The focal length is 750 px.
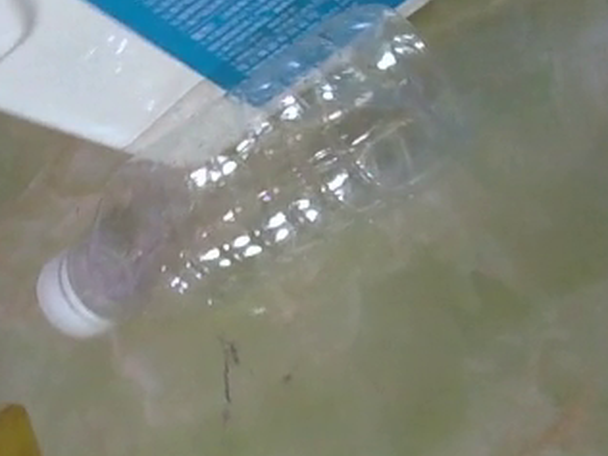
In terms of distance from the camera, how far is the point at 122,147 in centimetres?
25.7

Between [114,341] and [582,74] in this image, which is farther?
[114,341]

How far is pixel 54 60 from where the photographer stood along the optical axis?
0.673 ft

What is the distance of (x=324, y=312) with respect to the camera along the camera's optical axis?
0.249 meters

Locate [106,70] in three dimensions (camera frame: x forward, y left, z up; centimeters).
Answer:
(21.6, 5.6, 4.5)

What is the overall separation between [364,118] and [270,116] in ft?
0.105

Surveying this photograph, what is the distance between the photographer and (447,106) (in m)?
0.243

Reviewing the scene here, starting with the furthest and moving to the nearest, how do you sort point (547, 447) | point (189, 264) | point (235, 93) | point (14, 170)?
point (14, 170), point (189, 264), point (235, 93), point (547, 447)

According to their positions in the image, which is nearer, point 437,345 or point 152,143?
point 437,345

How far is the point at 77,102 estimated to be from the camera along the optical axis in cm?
22.5

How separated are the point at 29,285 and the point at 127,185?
0.242 feet

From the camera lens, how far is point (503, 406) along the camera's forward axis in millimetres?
212

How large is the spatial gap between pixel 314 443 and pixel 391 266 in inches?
2.31

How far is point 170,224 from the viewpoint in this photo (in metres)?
0.273

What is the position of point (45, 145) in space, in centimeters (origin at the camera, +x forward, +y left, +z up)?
(34.0, 11.3, 3.7)

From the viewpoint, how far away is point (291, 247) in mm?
261

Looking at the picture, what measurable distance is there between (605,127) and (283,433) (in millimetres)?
137

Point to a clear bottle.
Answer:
(258, 197)
